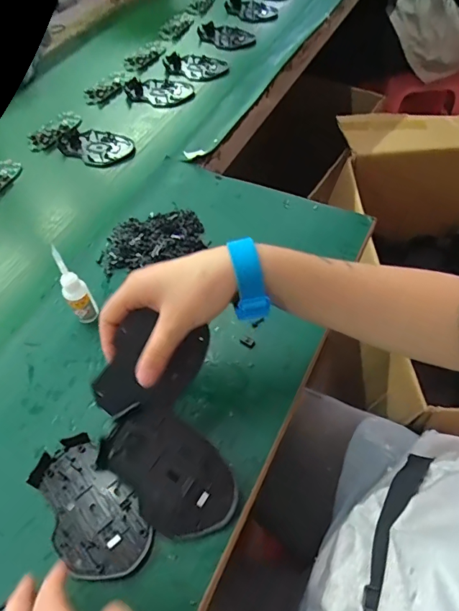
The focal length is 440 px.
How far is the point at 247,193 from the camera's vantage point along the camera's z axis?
0.564 meters

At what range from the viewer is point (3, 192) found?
61.6cm

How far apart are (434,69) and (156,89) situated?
3.056 feet

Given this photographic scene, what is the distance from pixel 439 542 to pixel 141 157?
0.569 meters

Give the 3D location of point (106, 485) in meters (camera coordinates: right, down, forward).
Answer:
(-0.103, 0.150, 0.362)

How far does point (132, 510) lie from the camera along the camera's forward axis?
350mm

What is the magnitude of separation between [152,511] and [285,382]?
0.161m

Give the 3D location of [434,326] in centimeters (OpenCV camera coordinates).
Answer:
(16.5, 1.7, 35.1)

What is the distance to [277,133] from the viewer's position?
82.5 cm

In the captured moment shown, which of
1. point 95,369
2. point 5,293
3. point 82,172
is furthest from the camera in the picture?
point 82,172

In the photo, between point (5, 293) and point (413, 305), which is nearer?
point (413, 305)

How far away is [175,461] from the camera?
35.1cm

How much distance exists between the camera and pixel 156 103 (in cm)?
72.4

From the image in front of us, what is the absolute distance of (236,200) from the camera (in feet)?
1.833

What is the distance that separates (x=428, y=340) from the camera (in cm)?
35.6

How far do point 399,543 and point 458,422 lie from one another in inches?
9.54

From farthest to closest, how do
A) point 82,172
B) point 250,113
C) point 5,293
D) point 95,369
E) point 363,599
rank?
point 250,113
point 82,172
point 5,293
point 95,369
point 363,599

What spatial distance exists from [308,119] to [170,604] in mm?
815

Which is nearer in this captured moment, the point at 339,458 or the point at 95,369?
the point at 95,369

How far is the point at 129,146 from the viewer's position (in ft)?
2.147

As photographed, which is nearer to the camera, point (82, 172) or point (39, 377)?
point (39, 377)

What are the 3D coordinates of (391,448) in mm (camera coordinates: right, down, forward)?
(183, 161, 490)

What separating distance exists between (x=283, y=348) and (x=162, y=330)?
143mm
